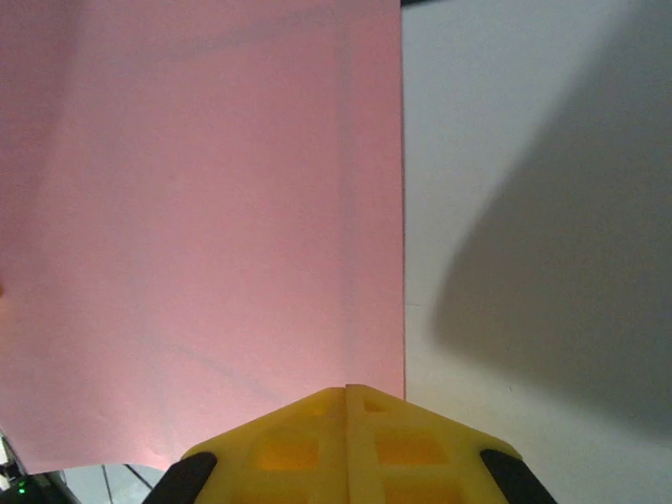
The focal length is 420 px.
ok so pixel 303,147 and pixel 630,237, which one is further away from the camera in this shot
(1) pixel 630,237
(2) pixel 303,147

2

From where this photo was taken, how far away is pixel 629,277?
(1) 2 cm
(2) 4 cm
(3) 6 cm
(4) 3 cm

3

How far apart are pixel 508,410 and pixel 274,300 in real space, point to point?
(1) 6 cm
(2) 3 cm

1

Depth comparison between pixel 274,300 and pixel 508,410: which is farther?
(1) pixel 274,300
(2) pixel 508,410

1

Along the viewing direction, how far away is pixel 501,292?
(1) 8 cm
(2) 4 cm

1

please estimate depth for pixel 133,392
(1) 9 cm
(2) 19 cm
(3) 27 cm
(4) 13 cm

2

